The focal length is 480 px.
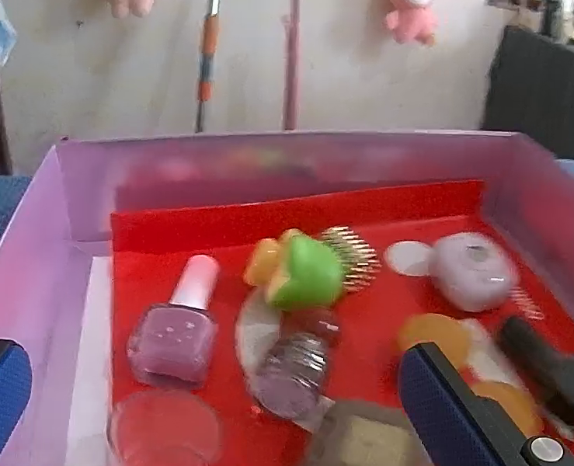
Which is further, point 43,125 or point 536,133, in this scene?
point 536,133

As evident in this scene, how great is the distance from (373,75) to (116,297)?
1.261 metres

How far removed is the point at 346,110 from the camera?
138.8 centimetres

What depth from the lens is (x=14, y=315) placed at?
0.546 feet

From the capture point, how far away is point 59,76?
1120mm

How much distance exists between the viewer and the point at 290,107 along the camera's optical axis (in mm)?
1192

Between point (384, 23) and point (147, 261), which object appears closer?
point (147, 261)

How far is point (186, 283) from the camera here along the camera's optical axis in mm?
234

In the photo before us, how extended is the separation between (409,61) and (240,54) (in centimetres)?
52.1

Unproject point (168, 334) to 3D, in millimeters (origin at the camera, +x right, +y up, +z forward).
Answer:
(-50, -44, 201)

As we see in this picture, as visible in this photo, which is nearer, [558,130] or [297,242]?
[297,242]

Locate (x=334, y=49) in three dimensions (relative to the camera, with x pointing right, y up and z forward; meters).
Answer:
(0.144, 0.510, 1.275)

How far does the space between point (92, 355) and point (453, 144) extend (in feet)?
0.837

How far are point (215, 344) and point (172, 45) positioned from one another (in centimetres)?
110.7

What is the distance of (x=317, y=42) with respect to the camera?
1.252 metres

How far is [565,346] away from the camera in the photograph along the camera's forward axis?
232 mm

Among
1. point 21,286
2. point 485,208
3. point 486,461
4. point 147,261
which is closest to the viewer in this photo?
point 486,461

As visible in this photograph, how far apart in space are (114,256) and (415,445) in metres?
0.193

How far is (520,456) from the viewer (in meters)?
0.072

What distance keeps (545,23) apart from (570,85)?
304 mm

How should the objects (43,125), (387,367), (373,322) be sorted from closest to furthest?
(387,367) → (373,322) → (43,125)

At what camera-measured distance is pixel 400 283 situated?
0.902 ft

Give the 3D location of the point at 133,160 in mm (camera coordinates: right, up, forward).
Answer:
(-86, 41, 260)
